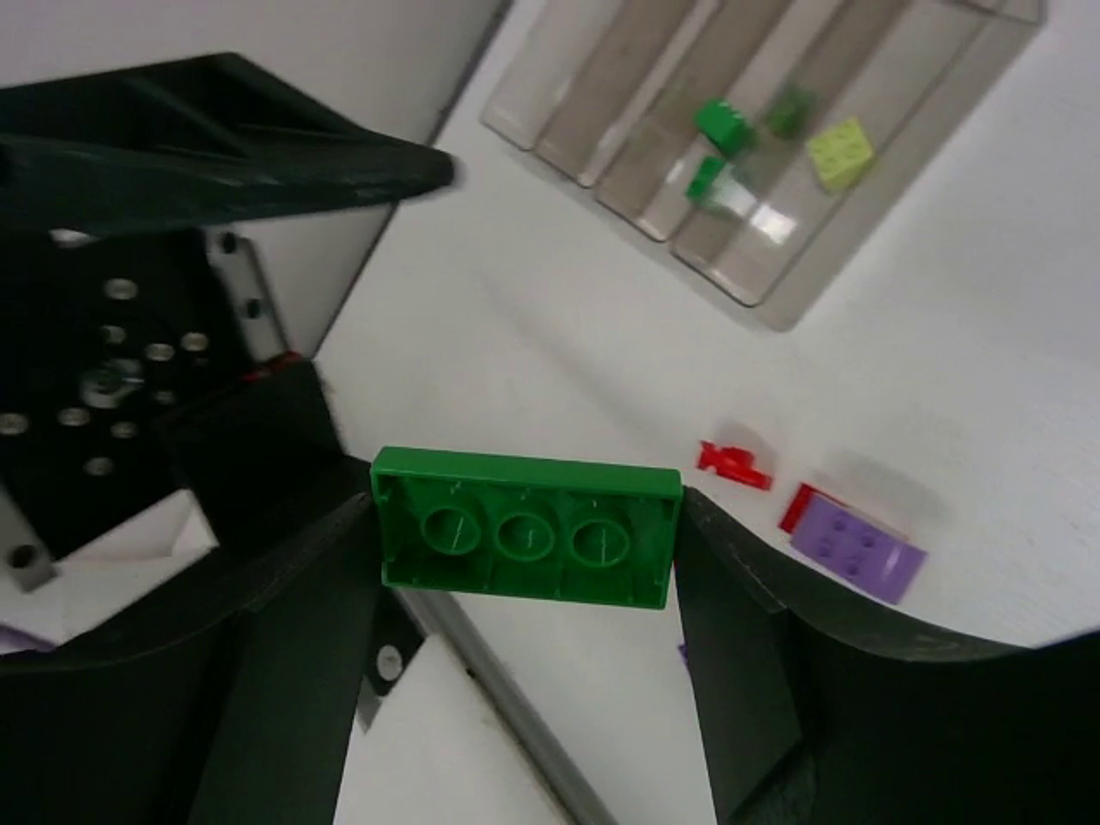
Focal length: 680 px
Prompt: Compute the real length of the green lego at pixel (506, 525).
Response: I'd say 2.4 in.

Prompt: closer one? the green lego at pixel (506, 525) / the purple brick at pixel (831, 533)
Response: The green lego sits closer.

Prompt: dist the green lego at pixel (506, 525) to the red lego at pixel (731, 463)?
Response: About 12.0 in apart.

